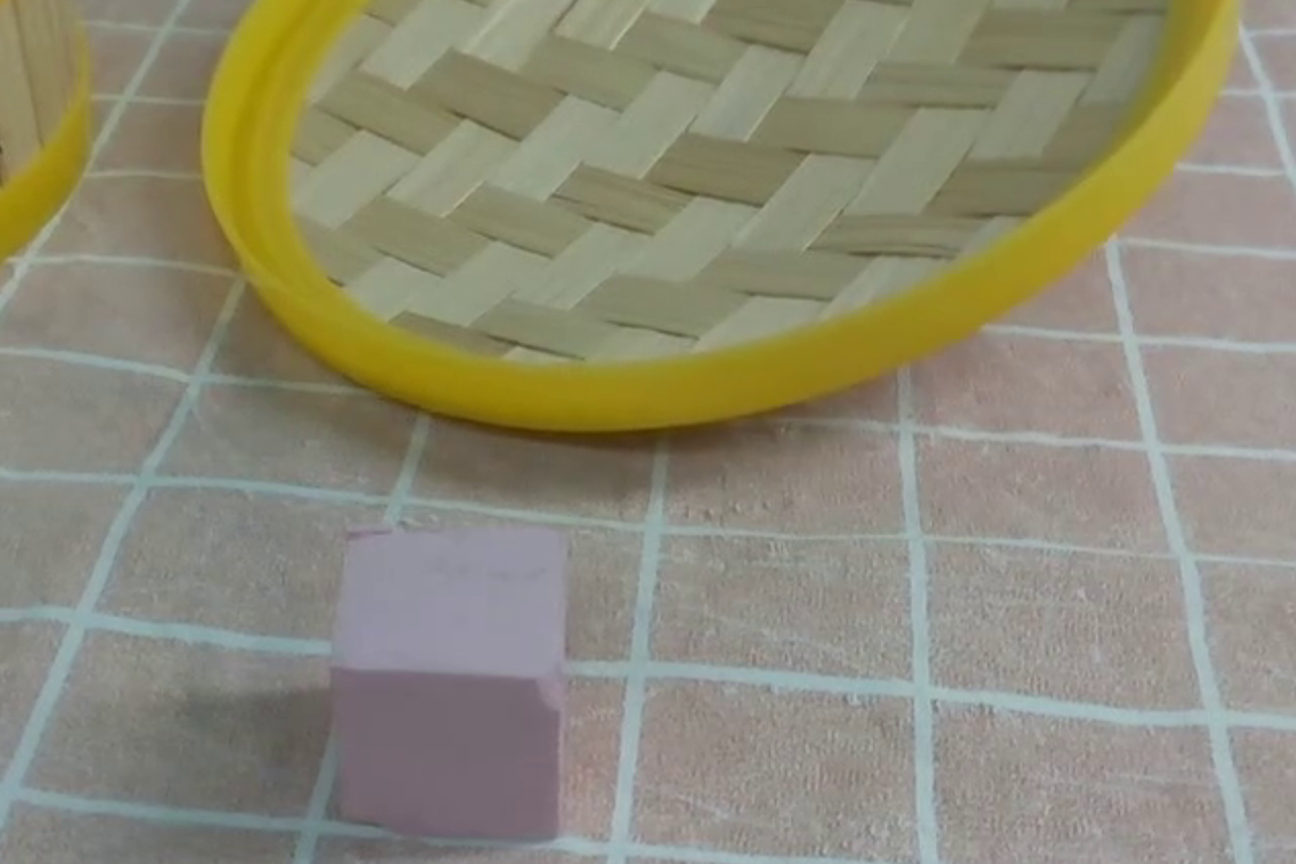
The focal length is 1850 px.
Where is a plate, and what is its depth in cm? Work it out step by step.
Location: (651, 162)
Edge pixels: (205, 173), (1170, 173)
Span in pixels = 1170 − 205 = 965 px
Real span ≈ 20.2 cm
Depth = focal length × real span ÷ span in pixels = 1850 × 20.2 ÷ 965 = 38.7 cm
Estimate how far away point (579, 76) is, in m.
0.43
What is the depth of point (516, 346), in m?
0.37
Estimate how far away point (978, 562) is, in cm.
34.0
